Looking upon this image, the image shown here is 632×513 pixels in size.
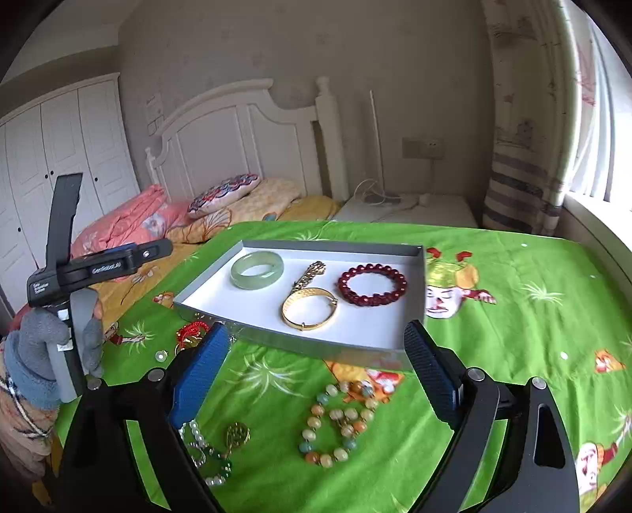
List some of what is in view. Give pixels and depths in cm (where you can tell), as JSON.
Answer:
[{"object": "red bead bracelet", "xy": [372, 285]}, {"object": "green printed cloth", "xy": [513, 316], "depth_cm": 19.9}, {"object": "green bangle", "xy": [256, 270]}, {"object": "gold chain", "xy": [310, 273]}, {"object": "grey box", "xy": [375, 334], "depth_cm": 22.8}, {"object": "shallow grey tray", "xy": [246, 334], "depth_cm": 23.4}]

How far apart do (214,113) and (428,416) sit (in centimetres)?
147.8

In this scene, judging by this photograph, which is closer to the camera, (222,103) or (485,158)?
(485,158)

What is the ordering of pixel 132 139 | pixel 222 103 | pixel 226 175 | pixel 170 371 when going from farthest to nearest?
1. pixel 132 139
2. pixel 226 175
3. pixel 222 103
4. pixel 170 371

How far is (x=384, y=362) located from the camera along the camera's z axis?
0.19 metres

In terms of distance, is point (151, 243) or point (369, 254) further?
point (369, 254)

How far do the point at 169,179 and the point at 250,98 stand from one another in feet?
3.11

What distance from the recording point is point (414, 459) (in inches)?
4.65

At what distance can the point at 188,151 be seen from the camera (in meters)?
1.29

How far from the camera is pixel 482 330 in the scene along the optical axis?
199 mm

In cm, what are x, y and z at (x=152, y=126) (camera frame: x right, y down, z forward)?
(-127.8, -103.9, 133.9)

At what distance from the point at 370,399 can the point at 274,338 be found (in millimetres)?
104

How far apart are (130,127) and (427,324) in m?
2.49

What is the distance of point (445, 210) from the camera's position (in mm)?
792

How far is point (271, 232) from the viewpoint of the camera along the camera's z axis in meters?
0.48

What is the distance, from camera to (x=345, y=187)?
3.501 ft

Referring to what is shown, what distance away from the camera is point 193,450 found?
13.9cm

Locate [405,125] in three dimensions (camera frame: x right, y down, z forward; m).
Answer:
(0.361, -0.562, 0.853)
